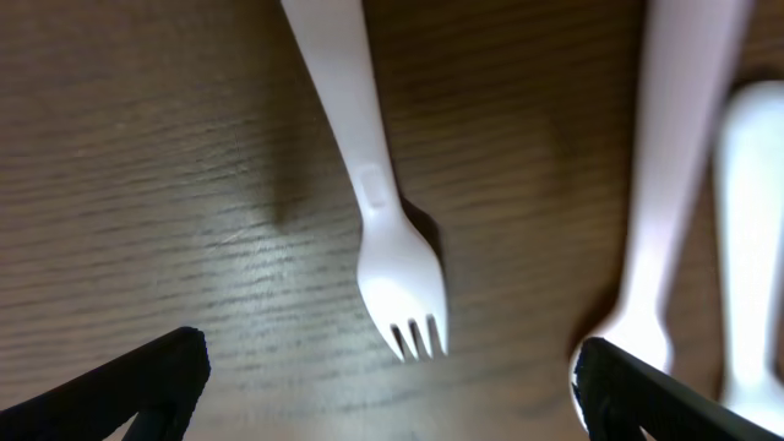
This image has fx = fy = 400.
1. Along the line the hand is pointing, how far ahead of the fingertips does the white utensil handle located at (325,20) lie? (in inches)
1.9 in
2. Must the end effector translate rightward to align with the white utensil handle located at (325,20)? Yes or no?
no
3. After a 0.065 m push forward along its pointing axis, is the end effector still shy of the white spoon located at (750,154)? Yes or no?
no
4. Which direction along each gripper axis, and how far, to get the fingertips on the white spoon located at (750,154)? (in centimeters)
11.1 cm right / 3.9 cm up / 4.8 cm forward
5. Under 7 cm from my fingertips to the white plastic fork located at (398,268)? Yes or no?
yes
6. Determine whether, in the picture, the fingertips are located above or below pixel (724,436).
above
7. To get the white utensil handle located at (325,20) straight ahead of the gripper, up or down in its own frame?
up
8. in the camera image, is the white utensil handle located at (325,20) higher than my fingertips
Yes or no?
yes
